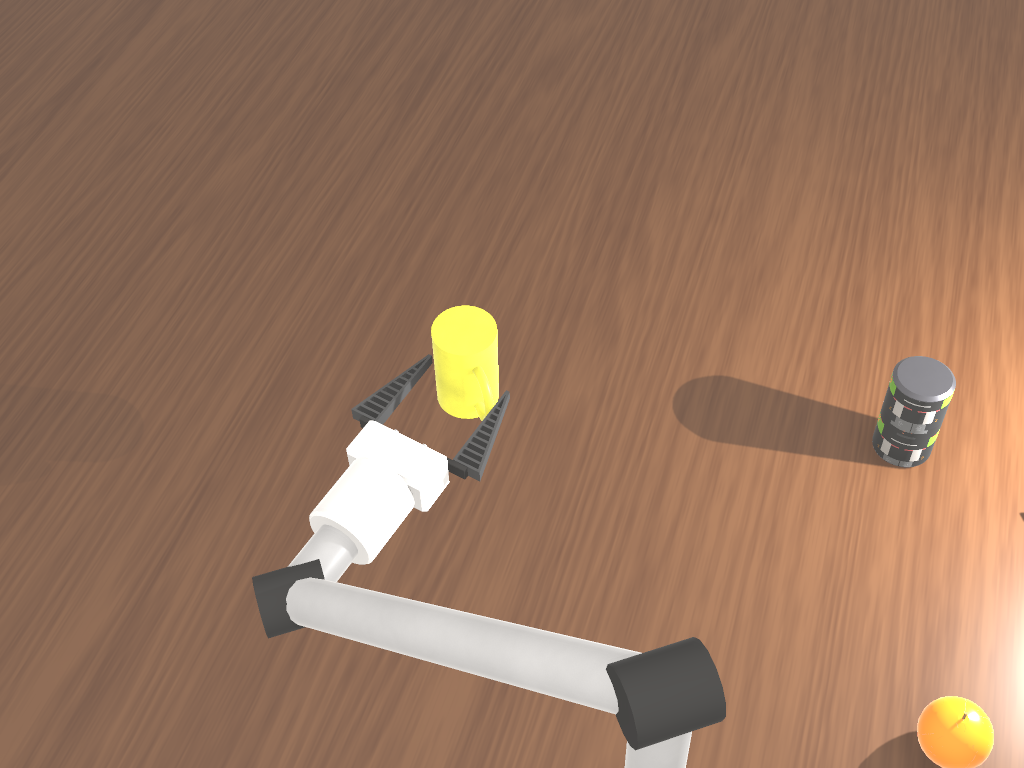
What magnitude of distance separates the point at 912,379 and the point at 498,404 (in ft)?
1.47

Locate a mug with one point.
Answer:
(466, 361)

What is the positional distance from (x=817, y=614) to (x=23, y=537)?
34.08 inches

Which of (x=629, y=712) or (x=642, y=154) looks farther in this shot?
(x=642, y=154)

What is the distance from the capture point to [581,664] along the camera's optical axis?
82.8 centimetres

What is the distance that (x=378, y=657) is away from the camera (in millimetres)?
1227

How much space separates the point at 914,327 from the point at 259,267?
85.4 cm

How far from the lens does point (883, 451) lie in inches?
53.58

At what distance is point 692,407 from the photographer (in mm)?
1433

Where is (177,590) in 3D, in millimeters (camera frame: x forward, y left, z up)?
(1287, 357, -221)

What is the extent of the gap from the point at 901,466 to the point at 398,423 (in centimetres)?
58.1

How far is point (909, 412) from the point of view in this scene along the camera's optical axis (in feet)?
4.25

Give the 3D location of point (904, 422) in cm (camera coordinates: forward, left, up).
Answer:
(130.9, -42.6, -4.2)

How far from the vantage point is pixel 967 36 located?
6.316 ft

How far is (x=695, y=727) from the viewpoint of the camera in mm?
787

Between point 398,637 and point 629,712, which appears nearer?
point 629,712

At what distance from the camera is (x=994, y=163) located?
67.50 inches

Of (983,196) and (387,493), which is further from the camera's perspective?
(983,196)
